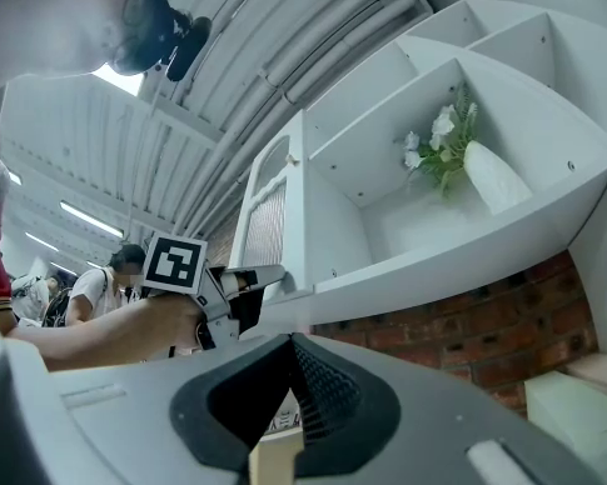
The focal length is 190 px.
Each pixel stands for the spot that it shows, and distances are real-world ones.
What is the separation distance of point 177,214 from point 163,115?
1.65 meters

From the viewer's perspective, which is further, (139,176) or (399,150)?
(139,176)

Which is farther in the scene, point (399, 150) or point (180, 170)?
point (180, 170)

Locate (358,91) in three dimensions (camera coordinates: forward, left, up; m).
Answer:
(0.526, -0.188, 0.504)

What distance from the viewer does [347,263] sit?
37.2cm

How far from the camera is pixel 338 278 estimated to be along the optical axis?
0.817ft

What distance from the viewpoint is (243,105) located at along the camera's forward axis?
136.1 centimetres

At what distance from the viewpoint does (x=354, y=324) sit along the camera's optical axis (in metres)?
0.50

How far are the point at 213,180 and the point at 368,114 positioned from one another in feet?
5.42

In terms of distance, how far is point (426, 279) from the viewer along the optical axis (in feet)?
0.77

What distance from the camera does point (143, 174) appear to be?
5.981 ft

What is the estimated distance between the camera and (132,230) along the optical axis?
2678mm

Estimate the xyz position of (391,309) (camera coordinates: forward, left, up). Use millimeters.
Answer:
(407, -205, -155)

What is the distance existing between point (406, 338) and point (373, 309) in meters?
0.12

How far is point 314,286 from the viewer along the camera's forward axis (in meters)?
0.27

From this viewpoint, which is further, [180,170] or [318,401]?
[180,170]

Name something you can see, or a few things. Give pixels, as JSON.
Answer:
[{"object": "pale box", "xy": [582, 419]}]

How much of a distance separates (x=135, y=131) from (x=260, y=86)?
1.50 meters
